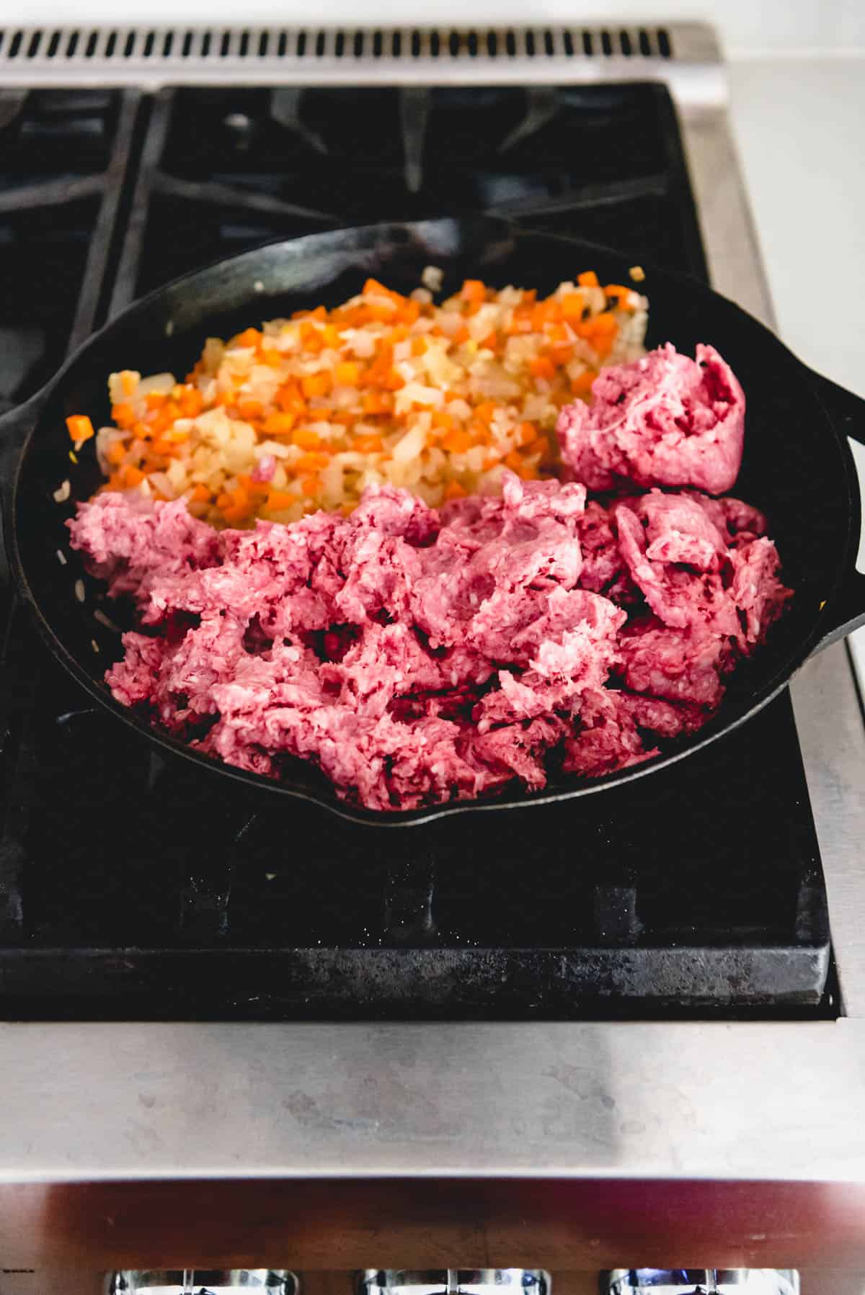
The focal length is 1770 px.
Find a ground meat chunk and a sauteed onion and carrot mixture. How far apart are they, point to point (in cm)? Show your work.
Ground meat chunk: pixel (463, 611), depth ≈ 61.3 cm
Sauteed onion and carrot mixture: pixel (368, 400), depth ≈ 71.8 cm
Difference in the image plane ≈ 9.5 cm
Depth difference = 71.8 − 61.3 = 10.5 cm
Total distance = √(difference in the image plane² + depth difference²) = √(9.5² + 10.5²) = 14.2 cm
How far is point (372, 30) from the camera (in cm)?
89.9
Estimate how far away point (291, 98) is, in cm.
84.5
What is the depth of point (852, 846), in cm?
60.4
